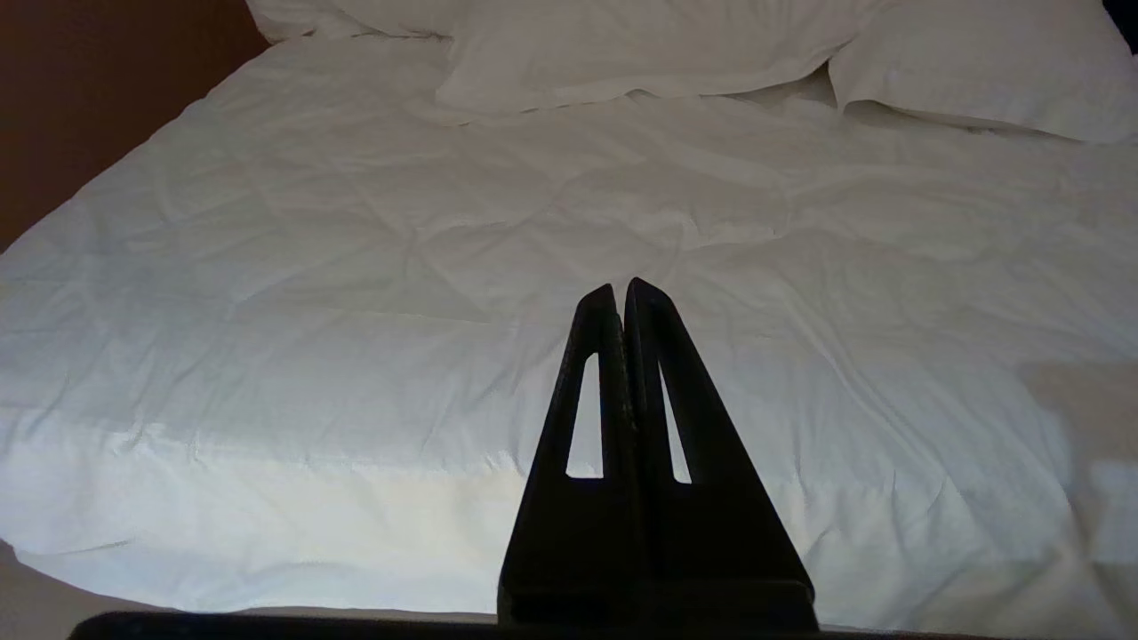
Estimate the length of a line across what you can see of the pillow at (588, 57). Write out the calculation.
Physical span ≈ 59.5 cm
Edge pixels: (450, 57), (828, 57)
Span in the image = 828 − 450 = 378 px
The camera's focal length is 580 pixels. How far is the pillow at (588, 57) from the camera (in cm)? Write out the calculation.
Depth = focal length × physical span / span in the image = 580 × 59.5 / 378 = 91.3 cm
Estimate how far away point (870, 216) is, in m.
0.686
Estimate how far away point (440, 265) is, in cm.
63.6
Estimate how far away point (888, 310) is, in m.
0.571
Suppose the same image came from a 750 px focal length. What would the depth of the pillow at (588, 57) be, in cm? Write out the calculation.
Depth = focal length × physical span / span in the image = 750 × 59.5 / 378 = 118.1 cm
